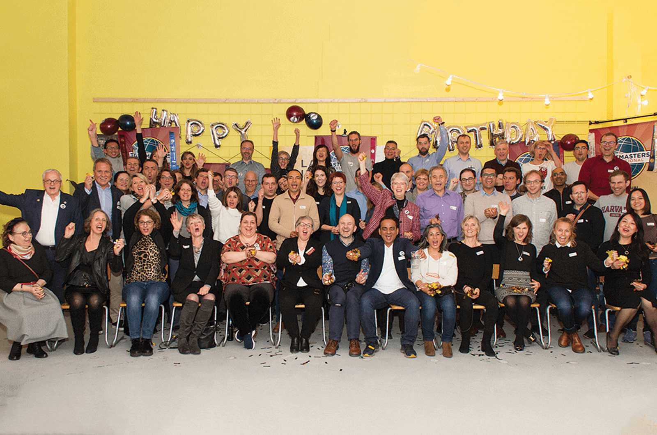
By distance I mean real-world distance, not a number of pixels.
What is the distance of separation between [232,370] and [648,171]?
6.17 meters

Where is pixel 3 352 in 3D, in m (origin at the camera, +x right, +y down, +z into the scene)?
(-2.92, 1.21, 4.29)

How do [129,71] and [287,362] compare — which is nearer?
[287,362]

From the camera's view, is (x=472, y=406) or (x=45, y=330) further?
(x=45, y=330)

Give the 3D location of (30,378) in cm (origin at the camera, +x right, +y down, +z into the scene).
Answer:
(-228, 123, 365)

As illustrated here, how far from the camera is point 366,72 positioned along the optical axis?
737 cm

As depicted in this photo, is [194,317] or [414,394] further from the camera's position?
[194,317]

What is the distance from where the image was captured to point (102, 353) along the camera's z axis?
422 centimetres

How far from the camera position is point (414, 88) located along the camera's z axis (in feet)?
24.2

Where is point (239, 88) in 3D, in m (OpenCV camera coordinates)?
(-1.37, -1.99, 7.35)

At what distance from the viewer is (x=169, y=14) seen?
7.27m

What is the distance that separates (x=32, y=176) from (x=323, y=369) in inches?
213

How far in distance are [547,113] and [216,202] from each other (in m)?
5.36

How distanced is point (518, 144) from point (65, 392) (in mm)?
6476

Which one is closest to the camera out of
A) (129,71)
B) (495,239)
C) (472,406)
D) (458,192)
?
(472,406)

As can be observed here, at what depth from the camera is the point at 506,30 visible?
290 inches

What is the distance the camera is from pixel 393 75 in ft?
24.2

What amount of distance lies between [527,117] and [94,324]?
21.5ft

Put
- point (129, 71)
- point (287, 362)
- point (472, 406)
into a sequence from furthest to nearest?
1. point (129, 71)
2. point (287, 362)
3. point (472, 406)

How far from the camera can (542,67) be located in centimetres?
739

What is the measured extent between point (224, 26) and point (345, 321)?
4.96 meters

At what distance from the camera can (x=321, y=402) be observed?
324 cm

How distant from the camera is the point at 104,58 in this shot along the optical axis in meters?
7.24
